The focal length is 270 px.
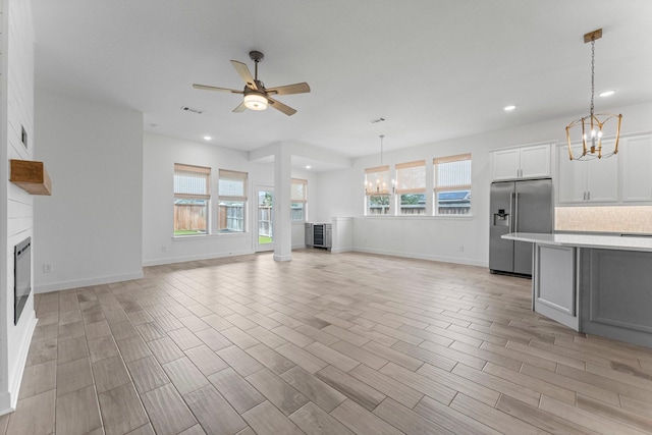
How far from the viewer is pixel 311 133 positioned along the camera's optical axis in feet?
20.0

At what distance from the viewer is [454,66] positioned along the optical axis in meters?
3.27

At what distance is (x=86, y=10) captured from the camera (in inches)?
94.6

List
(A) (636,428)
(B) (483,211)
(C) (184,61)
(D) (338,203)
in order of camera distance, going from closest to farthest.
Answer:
(A) (636,428) < (C) (184,61) < (B) (483,211) < (D) (338,203)

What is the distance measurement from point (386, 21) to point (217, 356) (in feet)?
10.7

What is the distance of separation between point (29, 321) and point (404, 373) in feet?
11.1

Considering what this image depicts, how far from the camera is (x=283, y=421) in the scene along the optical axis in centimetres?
146

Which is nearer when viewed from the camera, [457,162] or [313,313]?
[313,313]

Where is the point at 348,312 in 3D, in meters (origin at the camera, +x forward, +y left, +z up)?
(3.13, -0.26, -1.09)

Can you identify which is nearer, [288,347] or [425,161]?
[288,347]

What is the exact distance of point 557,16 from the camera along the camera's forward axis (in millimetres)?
2439

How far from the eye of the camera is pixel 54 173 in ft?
13.1

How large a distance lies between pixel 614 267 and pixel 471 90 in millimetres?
2740

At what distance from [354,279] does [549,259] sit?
2.70 metres

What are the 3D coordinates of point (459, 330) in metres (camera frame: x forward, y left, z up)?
(2.65, -1.31, -1.10)

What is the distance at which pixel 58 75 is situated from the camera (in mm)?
3516

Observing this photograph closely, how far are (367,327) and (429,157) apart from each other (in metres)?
5.33

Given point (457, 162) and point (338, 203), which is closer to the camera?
point (457, 162)

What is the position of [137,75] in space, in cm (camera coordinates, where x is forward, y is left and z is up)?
(350, 244, 183)

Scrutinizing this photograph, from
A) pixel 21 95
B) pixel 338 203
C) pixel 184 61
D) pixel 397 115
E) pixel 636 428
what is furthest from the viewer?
pixel 338 203

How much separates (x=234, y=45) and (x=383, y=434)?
3.50m

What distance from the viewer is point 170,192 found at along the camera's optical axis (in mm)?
6242

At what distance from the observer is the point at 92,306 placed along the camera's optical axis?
10.9ft
